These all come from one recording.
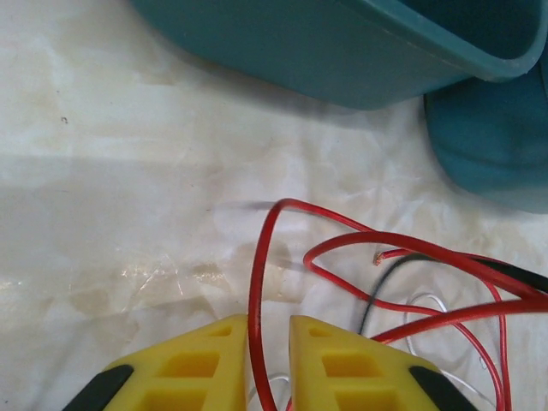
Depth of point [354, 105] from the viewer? About 146 mm
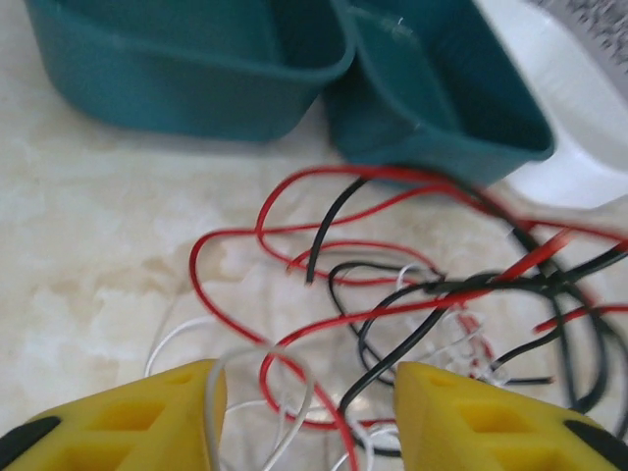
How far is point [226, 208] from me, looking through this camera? About 209 mm
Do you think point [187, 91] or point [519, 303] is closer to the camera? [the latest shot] Point [187, 91]
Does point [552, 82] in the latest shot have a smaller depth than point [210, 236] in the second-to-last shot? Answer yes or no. No
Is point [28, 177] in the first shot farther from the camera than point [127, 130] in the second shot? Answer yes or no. No
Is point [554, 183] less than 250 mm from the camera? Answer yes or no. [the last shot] No
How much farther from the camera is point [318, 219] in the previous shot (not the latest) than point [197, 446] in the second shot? 69 mm
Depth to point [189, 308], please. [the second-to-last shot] About 112 mm
